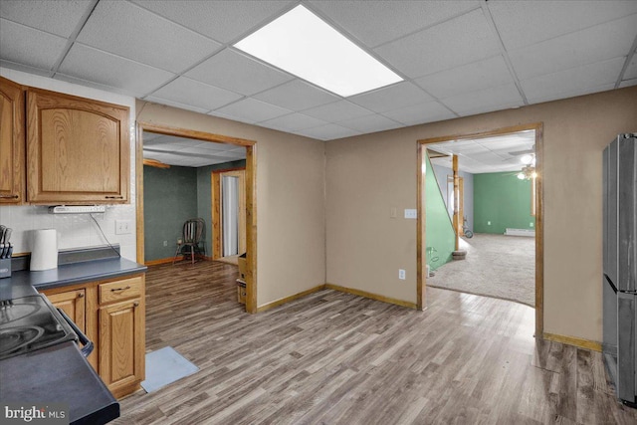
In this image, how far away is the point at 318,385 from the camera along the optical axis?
2375mm

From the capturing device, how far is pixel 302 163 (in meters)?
4.58

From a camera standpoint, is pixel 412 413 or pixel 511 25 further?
pixel 412 413

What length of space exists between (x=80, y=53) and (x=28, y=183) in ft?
3.01

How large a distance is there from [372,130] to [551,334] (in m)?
3.01

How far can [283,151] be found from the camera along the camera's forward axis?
14.1 ft

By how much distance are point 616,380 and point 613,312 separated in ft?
1.57

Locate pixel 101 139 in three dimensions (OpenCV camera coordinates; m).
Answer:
(-1.65, -0.55, 2.37)

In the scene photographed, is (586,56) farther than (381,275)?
No

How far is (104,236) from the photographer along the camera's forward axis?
269cm

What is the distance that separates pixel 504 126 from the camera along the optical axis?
331 cm

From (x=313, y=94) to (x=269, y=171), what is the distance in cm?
157

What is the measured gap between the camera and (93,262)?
100 inches

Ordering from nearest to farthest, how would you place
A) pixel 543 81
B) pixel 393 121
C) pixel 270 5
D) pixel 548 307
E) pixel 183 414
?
pixel 270 5 → pixel 183 414 → pixel 543 81 → pixel 548 307 → pixel 393 121

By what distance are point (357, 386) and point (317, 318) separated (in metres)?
1.39

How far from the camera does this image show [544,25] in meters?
1.71

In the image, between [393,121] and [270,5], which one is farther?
[393,121]

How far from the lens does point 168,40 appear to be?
185cm

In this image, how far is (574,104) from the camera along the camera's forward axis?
2926 millimetres

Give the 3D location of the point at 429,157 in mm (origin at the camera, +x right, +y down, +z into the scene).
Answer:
(2347, -1158, 6602)

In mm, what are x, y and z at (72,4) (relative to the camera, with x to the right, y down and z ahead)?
(-1196, -1010, 1516)

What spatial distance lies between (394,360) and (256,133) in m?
2.98

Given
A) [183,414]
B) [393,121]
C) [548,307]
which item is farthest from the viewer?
[393,121]
